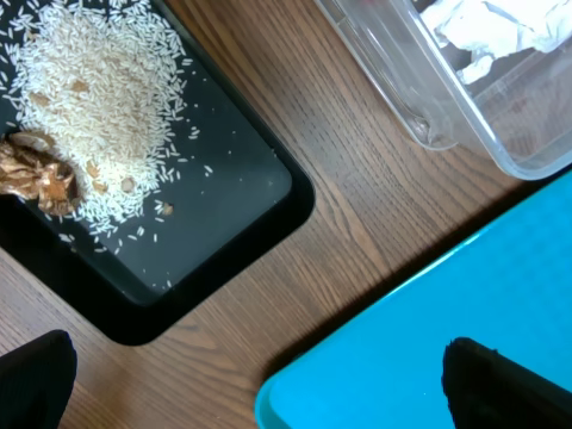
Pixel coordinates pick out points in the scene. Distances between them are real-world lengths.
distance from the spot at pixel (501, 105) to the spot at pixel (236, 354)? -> 289 mm
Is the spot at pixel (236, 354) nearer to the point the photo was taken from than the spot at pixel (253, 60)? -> no
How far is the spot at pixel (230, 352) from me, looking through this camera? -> 339 mm
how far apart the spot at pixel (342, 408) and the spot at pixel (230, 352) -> 124 mm
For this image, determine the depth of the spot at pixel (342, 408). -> 370 mm
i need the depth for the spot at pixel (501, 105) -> 287 mm
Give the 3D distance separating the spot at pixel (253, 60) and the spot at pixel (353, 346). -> 251 mm
